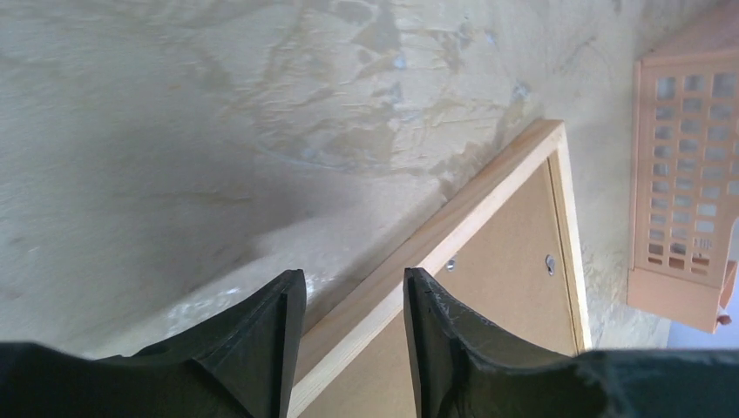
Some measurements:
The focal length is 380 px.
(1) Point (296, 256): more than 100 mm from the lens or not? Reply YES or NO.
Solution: YES
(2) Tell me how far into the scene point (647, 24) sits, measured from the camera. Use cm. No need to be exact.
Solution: About 36 cm
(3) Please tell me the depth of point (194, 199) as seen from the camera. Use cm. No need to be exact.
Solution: About 14 cm
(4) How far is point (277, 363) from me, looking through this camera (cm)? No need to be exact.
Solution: About 10 cm
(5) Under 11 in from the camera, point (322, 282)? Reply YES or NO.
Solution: YES
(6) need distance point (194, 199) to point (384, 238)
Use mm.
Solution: About 97 mm
